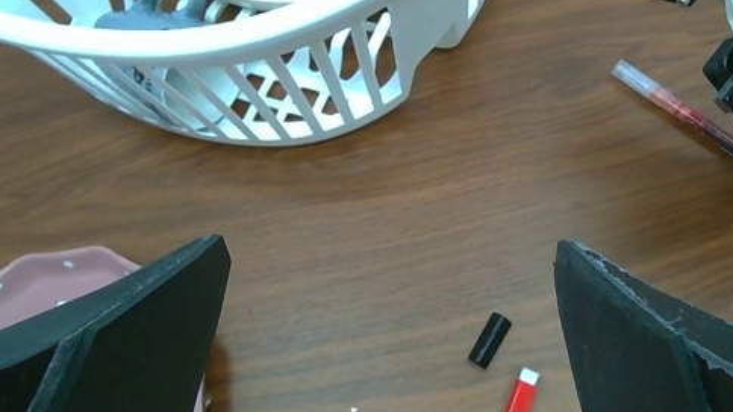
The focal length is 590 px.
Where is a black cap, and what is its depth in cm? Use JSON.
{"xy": [497, 326], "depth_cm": 33.3}
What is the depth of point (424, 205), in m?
0.375
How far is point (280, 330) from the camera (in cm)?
35.2
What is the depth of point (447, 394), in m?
0.328
